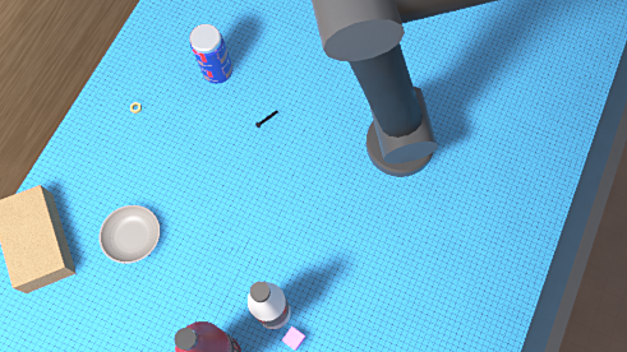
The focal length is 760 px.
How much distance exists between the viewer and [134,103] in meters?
1.53

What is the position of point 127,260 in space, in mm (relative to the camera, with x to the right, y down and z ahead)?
(-333, 151, 1429)

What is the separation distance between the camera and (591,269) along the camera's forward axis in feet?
6.77

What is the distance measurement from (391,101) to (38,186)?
2.237 feet

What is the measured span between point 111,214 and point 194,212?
0.485ft

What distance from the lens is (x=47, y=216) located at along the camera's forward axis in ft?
4.65

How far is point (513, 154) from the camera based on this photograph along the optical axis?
147.1 centimetres

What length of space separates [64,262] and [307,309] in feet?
1.42

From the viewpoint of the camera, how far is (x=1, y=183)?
6.540 ft

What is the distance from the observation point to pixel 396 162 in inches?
55.34

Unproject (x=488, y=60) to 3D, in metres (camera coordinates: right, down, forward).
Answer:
(0.362, -0.239, 1.536)

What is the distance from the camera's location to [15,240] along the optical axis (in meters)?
1.41

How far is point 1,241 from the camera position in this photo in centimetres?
140.7

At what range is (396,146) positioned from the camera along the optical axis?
1330 mm

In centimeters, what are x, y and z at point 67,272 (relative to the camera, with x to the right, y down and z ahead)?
(-43.3, 16.8, 141.7)
